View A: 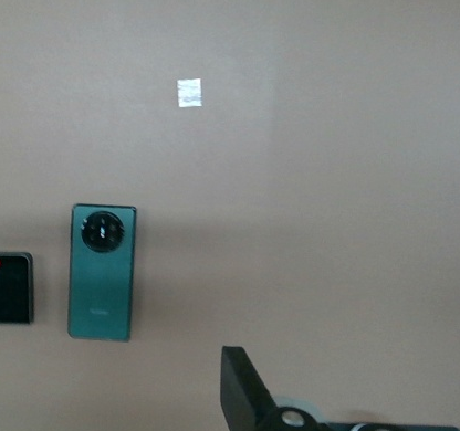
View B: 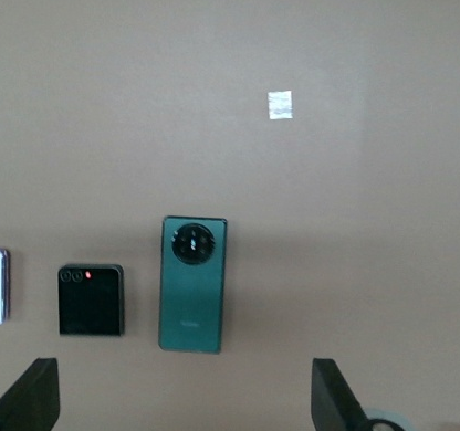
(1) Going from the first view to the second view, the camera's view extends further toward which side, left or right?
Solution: left
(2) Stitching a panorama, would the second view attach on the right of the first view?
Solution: no
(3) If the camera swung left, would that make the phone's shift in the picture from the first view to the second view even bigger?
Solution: yes
